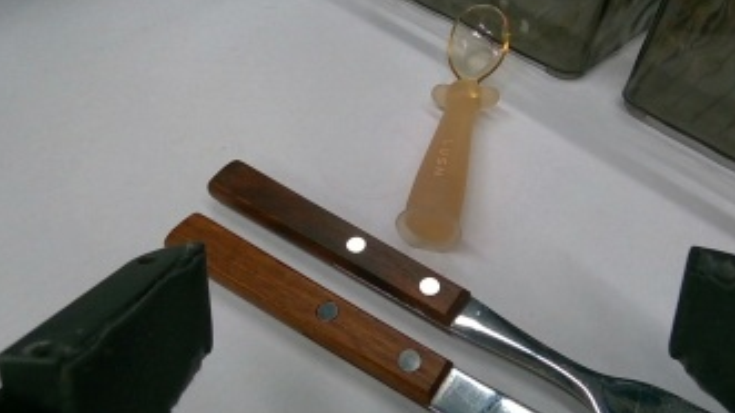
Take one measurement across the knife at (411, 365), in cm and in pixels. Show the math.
Real size ≈ 1.3 cm
Opposite edges: (397, 390), (423, 346)
Apparent size = sqrt((423 - 397)^2 + (390 - 346)^2) = 51 px
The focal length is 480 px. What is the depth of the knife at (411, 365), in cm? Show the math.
Depth = focal length * real size / apparent size = 480 * 1.3 / 51 = 12.2 cm
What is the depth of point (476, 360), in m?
0.134
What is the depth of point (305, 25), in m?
0.251
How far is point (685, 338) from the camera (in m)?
0.086
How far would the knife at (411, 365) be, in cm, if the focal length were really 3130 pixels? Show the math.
Depth = focal length * real size / apparent size = 3130 * 1.3 / 51 = 79.8 cm
